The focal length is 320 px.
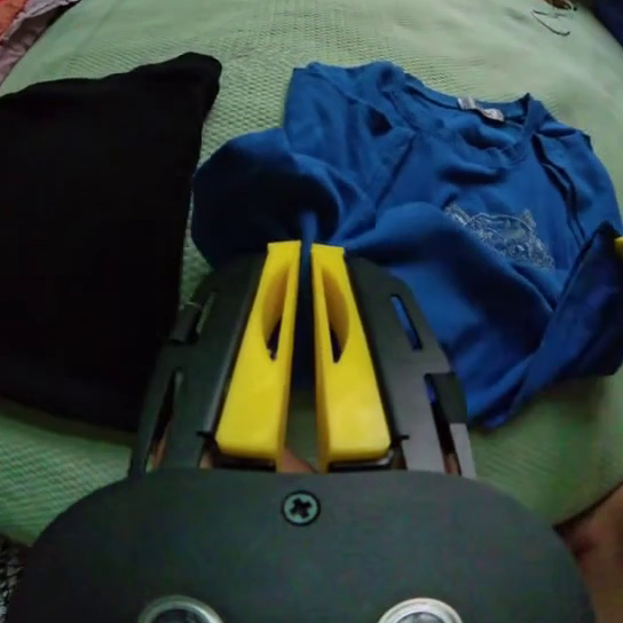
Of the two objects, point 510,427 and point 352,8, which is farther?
point 352,8

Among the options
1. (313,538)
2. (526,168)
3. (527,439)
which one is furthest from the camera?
(526,168)

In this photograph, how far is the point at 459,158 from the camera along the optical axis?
27.6 cm

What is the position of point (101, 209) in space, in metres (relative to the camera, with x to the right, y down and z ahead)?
(-0.163, -0.074, 0.207)

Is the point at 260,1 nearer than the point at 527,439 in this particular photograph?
No

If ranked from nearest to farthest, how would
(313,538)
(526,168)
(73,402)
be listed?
(313,538) → (73,402) → (526,168)

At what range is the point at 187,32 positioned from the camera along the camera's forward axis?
28.1cm

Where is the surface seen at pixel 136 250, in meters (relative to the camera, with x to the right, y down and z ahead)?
(-0.127, -0.041, 0.209)

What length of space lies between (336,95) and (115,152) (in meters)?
0.207

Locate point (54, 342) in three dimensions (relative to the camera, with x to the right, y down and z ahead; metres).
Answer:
(-0.189, 0.030, 0.192)

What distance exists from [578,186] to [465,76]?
20.3 centimetres

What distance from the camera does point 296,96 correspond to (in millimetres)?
249

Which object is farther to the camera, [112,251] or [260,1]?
[260,1]

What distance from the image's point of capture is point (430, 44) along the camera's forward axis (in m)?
0.326

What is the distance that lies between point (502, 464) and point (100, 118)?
0.461 m

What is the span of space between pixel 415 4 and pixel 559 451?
65.6 cm

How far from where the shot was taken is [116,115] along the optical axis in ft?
0.718

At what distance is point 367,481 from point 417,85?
0.381 metres

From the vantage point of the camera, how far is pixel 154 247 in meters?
0.212

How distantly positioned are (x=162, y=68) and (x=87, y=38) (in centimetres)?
22.7

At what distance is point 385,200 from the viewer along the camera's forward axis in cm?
25.3

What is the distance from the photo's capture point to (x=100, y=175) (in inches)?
8.25

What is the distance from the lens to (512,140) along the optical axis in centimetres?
29.8
